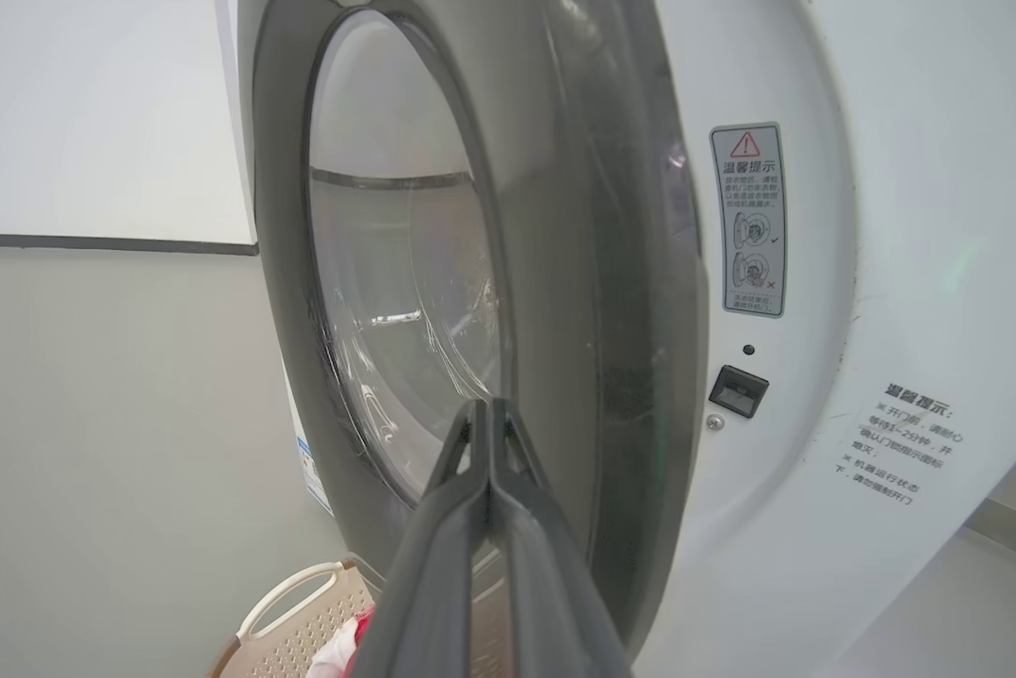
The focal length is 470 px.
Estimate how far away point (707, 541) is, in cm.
25.1
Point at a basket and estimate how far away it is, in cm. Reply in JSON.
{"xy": [273, 651], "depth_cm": 44.1}
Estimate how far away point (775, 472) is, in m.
0.219
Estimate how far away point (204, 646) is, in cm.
53.4
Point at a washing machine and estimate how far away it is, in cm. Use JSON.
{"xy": [780, 231], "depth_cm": 19.1}
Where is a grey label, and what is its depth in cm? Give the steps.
Location: (747, 151)
Opposite edges: (744, 126), (759, 314)
Span in pixels = sqrt((759 - 744)^2 + (314 - 126)^2) = 189 px
Actual span ≈ 8.1 cm
Distance from the camera = focal length * actual span / span in pixels = 470 * 8.1 / 189 = 20.1 cm
